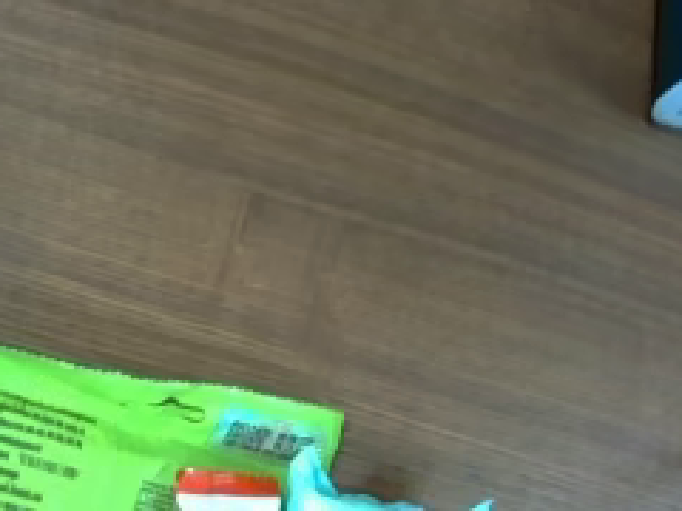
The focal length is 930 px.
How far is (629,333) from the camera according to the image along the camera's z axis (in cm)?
38.8

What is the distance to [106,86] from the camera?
0.32 metres

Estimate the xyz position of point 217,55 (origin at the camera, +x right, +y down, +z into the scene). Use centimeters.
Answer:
(-4.6, -7.2, 33.8)

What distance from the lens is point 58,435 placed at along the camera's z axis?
0.27m

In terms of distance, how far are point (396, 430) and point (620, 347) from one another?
0.334 feet

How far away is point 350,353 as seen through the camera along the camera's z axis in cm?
33.8

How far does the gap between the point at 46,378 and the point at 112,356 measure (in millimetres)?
33

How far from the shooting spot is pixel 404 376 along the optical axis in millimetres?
346

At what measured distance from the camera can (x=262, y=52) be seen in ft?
1.13

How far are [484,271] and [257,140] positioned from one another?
10.0 centimetres

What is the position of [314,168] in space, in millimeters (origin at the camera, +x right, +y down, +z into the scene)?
(-11, -31, 345)

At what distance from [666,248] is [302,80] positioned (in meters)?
0.16

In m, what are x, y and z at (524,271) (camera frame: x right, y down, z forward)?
(0.068, 0.007, 0.373)

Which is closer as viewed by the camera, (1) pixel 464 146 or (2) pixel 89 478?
(2) pixel 89 478

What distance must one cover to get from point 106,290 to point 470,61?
170 millimetres

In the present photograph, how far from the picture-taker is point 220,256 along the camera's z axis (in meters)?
0.33

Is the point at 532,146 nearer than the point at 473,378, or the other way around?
the point at 473,378

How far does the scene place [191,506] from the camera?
27.8 cm

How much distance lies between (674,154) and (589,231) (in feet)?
0.18

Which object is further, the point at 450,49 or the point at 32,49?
the point at 450,49

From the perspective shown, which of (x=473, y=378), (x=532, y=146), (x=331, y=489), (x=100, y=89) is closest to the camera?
(x=331, y=489)

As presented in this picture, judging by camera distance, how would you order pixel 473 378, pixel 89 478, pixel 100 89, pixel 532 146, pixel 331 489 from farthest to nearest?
pixel 532 146
pixel 473 378
pixel 100 89
pixel 331 489
pixel 89 478

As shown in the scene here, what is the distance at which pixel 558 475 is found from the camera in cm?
36.4
